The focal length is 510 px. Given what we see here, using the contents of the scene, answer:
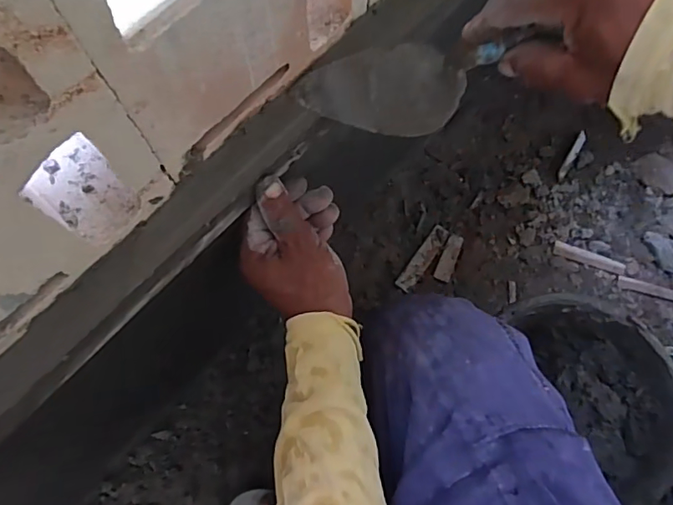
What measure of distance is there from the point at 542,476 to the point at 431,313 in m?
0.15

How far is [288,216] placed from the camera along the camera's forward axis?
39.0 centimetres

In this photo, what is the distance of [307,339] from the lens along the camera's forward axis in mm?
383

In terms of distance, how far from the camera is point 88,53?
0.730ft

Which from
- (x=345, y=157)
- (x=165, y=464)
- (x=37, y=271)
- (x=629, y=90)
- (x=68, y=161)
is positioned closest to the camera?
(x=629, y=90)

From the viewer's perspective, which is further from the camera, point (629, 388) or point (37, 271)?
point (629, 388)

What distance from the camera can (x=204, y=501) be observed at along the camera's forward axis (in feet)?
2.24

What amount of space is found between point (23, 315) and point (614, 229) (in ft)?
2.58

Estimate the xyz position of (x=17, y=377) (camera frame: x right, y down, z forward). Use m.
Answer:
(-0.203, 0.079, 0.327)

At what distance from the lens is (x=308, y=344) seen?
0.38 meters

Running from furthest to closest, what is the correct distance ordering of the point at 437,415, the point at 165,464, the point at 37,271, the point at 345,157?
the point at 345,157 → the point at 165,464 → the point at 437,415 → the point at 37,271

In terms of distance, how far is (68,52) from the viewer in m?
0.21

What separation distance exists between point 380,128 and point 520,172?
0.50 metres

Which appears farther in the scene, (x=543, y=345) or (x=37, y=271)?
(x=543, y=345)

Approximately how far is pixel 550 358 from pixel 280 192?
484mm

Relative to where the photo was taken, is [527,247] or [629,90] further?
[527,247]

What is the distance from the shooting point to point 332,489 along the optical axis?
0.34m

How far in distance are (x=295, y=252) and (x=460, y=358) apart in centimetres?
16.4

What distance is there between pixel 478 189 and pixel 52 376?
0.64 meters

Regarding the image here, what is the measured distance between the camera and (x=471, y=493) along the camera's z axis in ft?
1.27

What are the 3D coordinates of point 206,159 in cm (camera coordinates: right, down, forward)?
(-9.1, -6.5, 36.0)

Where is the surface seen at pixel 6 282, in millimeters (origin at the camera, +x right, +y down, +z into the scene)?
(-179, 16, 279)

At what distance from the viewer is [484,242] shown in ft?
2.57
